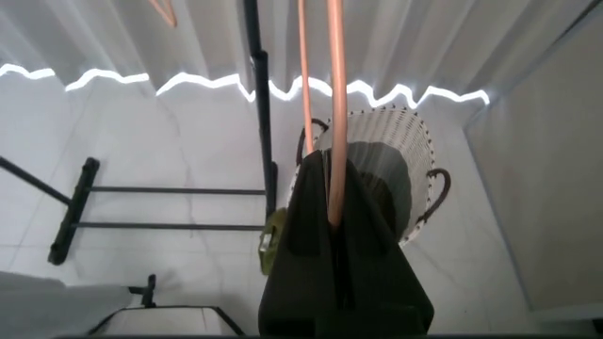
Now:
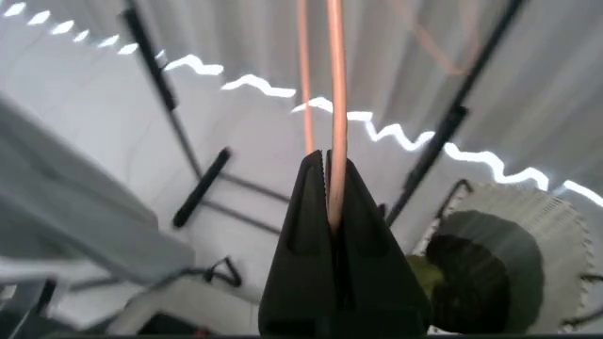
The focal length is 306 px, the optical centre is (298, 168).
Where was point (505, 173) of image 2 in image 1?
[375, 97]
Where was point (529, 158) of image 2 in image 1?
[391, 76]
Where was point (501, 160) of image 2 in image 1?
[370, 85]
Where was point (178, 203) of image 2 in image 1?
[50, 238]
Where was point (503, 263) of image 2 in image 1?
[384, 180]
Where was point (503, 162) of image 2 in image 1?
[371, 87]
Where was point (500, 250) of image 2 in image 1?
[380, 170]
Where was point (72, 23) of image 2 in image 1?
out of view
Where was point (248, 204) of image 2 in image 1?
[134, 209]
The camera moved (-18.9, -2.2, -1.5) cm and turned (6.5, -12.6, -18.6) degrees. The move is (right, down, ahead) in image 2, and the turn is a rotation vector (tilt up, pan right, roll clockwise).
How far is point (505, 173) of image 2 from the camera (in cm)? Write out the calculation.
In image 1: (375, 97)
Lens distortion: small
Without the rotation = (375, 97) rotated by (-6.5, 12.6, 18.6) degrees = (464, 169)
Parallax in x = 464 − 505 = -41 px
Pixels from centre = 464 − 298 = 166 px
Depth = (focal length × move right − pixels from centre × move ahead) / parallax = (306 × (-18.9) − 166 × (-1.5)) / (-41) = (-5783.4 − (-249)) / (-41) = -5534.4 / (-41) = 135.0 cm
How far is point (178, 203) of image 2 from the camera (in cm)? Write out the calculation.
In image 1: (50, 238)
Lens distortion: small
Without the rotation = (50, 238) rotated by (-6.5, 12.6, 18.6) degrees = (129, 199)
Parallax in x = 129 − 178 = -49 px
Pixels from centre = 129 − 298 = -169 px
Depth = (focal length × move right − pixels from centre × move ahead) / parallax = (306 × (-18.9) − (-169) × (-1.5)) / (-49) = (-5783.4 − 253.5) / (-49) = -6036.9 / (-49) = 123.2 cm
